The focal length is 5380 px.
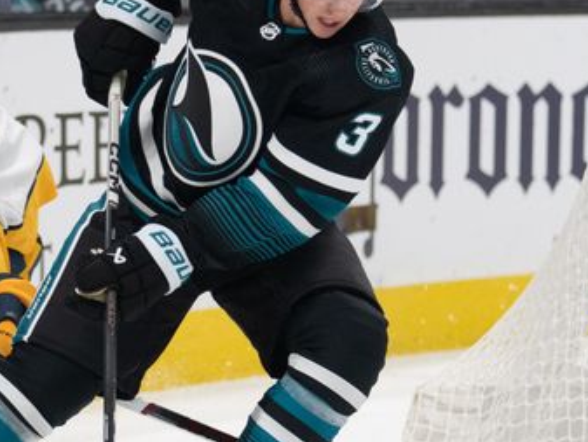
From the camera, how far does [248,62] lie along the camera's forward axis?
740cm

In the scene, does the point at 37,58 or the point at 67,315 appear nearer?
the point at 67,315

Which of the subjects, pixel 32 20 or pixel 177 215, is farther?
pixel 32 20

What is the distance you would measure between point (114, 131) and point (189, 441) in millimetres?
2889

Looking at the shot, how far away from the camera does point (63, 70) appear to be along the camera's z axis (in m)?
11.4

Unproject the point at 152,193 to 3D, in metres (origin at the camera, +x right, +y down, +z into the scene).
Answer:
(-0.20, -0.04, 7.72)

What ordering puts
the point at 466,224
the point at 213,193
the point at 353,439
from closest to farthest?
the point at 213,193
the point at 353,439
the point at 466,224

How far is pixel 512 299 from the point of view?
13.4 meters

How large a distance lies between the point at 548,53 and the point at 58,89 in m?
2.32

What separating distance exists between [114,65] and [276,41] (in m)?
0.57

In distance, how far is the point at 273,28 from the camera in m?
7.36

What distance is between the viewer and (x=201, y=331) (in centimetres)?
1200

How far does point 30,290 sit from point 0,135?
1252 mm

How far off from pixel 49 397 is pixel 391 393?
14.1 feet

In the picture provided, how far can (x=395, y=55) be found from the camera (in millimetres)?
7397

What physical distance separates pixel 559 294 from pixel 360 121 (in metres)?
1.26

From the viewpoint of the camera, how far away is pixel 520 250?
1344cm

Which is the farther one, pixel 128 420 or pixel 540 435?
pixel 128 420

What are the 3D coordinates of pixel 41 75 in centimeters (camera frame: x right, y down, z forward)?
(-53, -30, 1127)

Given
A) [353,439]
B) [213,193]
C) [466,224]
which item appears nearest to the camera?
[213,193]

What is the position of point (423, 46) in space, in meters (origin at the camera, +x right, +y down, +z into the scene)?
(0.31, -0.41, 12.76)

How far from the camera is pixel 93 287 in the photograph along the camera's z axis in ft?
23.6

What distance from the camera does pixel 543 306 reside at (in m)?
8.56
